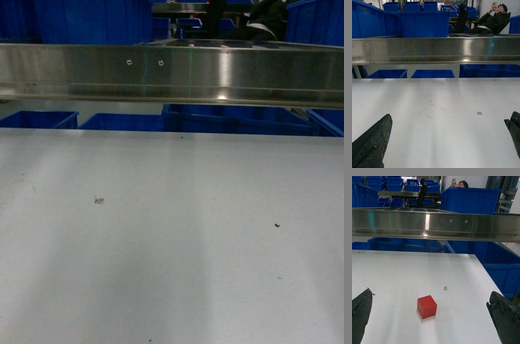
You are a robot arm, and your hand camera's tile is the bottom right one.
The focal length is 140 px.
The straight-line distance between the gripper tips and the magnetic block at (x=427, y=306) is 22.6 centimetres.
